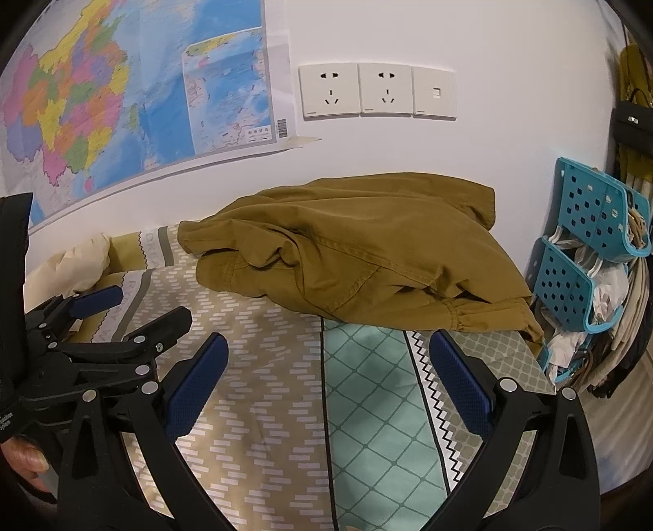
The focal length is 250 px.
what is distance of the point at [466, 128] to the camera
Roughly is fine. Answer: From the lens, the point at [466, 128] is about 33 centimetres away.
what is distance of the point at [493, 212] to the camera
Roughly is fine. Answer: From the lens, the point at [493, 212] is about 37 centimetres away.
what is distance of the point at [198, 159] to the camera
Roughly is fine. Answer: From the lens, the point at [198, 159] is about 34 centimetres away.
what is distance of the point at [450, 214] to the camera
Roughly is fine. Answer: From the lens, the point at [450, 214] is about 22 centimetres away.
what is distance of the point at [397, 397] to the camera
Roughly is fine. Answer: From the lens, the point at [397, 397] is about 16 centimetres away.
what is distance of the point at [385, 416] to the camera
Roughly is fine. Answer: From the lens, the point at [385, 416] is about 15 centimetres away.
